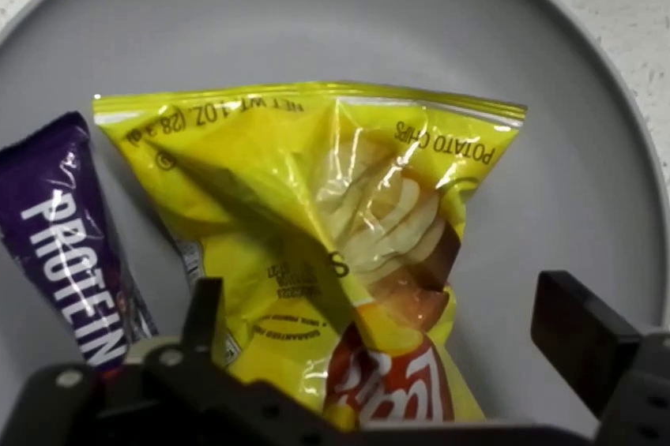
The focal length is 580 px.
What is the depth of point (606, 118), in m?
0.199
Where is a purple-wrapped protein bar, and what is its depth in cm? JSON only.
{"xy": [29, 185], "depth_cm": 18.9}
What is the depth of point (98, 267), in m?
0.189
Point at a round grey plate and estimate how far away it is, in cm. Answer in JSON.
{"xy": [152, 23], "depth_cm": 19.9}
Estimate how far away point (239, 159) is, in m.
0.161
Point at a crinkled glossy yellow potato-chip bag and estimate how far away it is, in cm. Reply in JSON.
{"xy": [310, 178], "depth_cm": 16.2}
